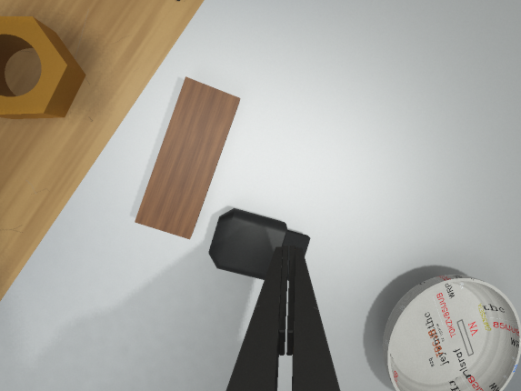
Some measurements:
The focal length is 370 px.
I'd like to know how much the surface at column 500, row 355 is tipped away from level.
Approximately 69 deg
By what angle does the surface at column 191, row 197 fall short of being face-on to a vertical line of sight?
Approximately 0 deg
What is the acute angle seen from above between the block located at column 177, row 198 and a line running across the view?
Approximately 70 deg
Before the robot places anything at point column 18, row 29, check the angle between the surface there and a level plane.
Approximately 0 deg
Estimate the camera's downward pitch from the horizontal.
Approximately 82 deg
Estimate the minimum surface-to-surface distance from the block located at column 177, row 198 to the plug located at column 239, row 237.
Approximately 0.9 cm
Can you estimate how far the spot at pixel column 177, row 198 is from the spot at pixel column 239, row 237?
Approximately 3.4 cm
